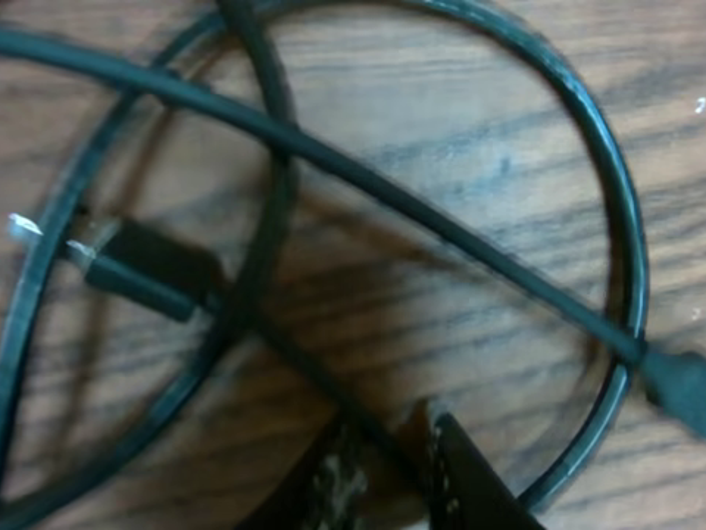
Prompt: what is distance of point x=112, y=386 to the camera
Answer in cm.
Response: 9.9 cm

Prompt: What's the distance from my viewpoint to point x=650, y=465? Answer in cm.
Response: 9.6 cm

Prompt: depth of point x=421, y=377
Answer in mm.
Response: 98 mm

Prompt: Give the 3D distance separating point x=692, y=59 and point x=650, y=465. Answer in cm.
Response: 8.8 cm

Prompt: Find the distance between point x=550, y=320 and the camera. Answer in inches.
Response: 3.8 in

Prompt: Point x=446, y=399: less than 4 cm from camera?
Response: No

